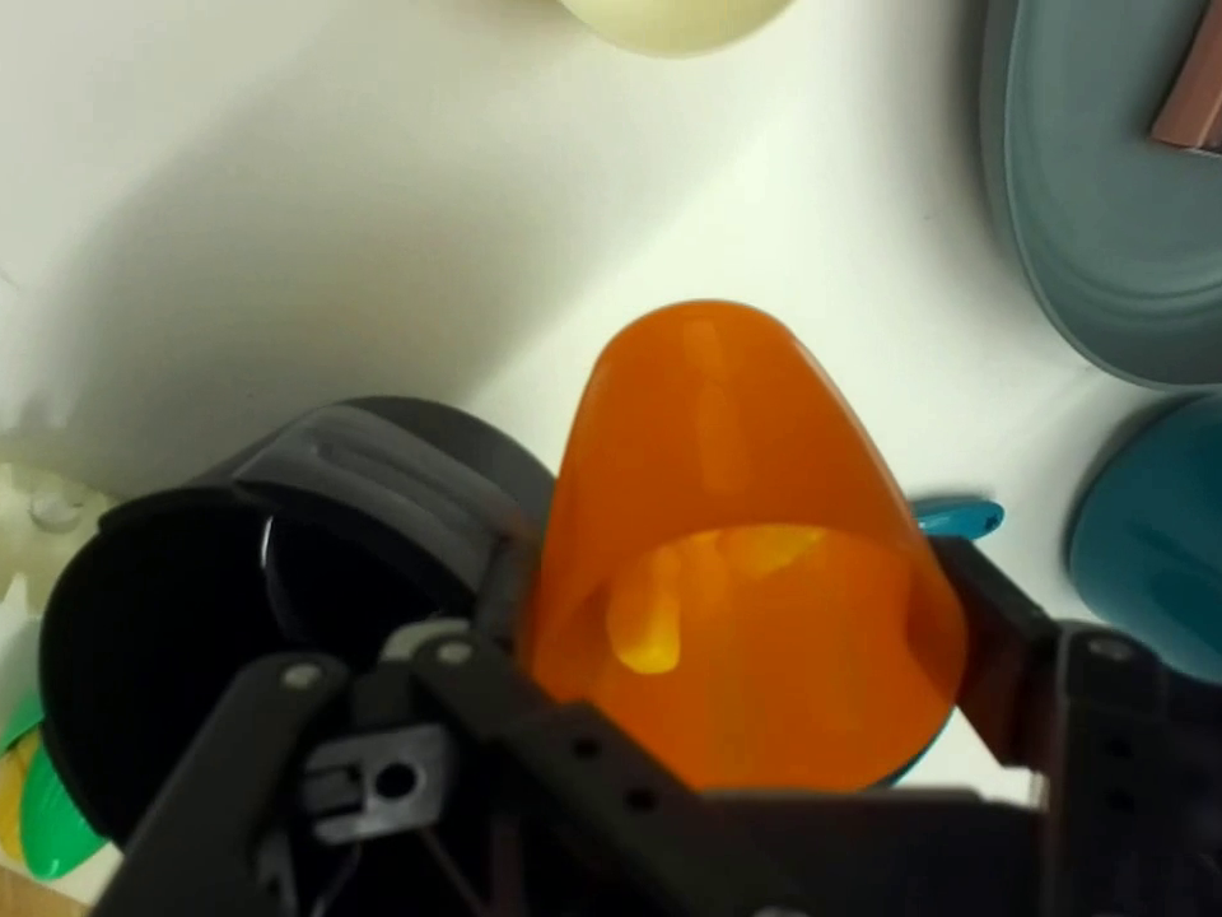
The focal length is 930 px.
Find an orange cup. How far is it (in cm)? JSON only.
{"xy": [719, 434], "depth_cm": 15.2}
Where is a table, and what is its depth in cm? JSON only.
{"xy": [808, 222], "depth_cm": 27.6}
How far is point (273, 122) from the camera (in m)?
0.218
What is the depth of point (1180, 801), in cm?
8.7
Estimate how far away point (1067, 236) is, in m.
0.294
